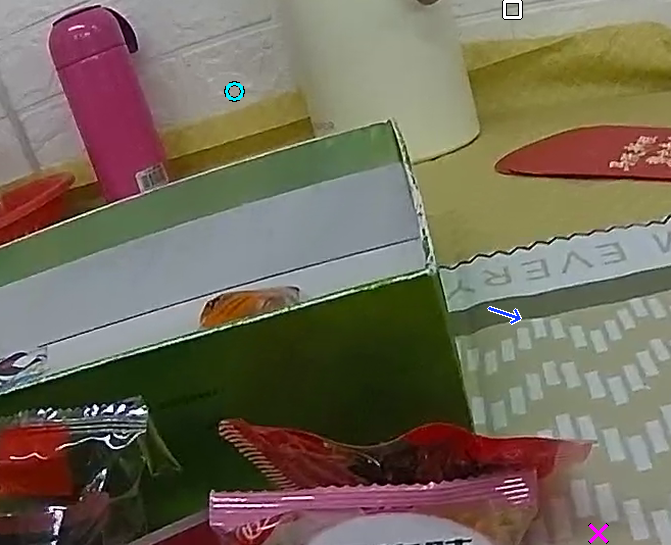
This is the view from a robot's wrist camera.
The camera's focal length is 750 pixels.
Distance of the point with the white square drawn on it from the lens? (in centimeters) The distance between the lens and the point with the white square drawn on it is 63.9 cm.
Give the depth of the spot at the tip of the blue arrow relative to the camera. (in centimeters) The range from the camera to the spot at the tip of the blue arrow is 30.3 cm.
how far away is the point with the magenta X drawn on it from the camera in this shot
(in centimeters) The picture puts the point with the magenta X drawn on it at a depth of 18.5 cm.
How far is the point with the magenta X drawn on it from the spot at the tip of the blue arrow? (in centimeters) Going straight from the point with the magenta X drawn on it to the spot at the tip of the blue arrow covers 12.8 cm.
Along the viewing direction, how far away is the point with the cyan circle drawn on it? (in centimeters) The distance from the camera to the point with the cyan circle drawn on it is 68.6 cm.
